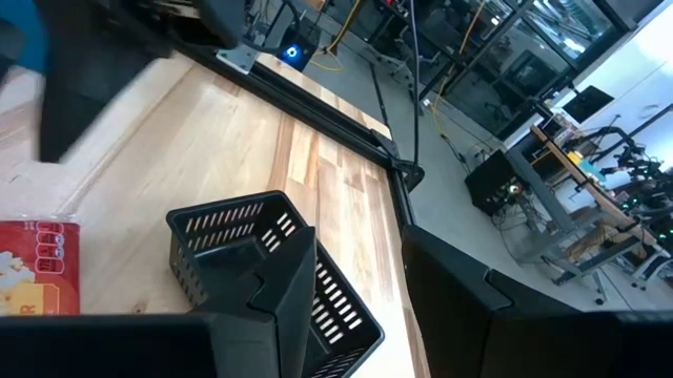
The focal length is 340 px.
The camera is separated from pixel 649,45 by 360.0 cm.
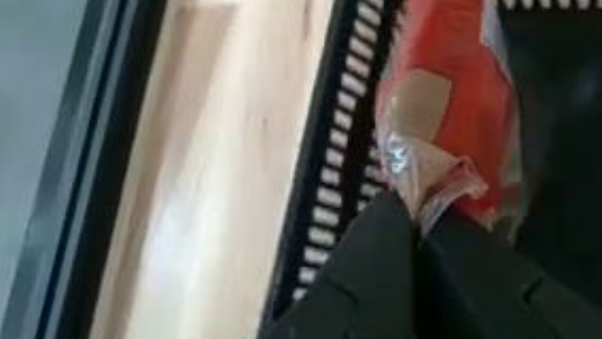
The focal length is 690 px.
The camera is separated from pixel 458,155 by 10.3 cm.
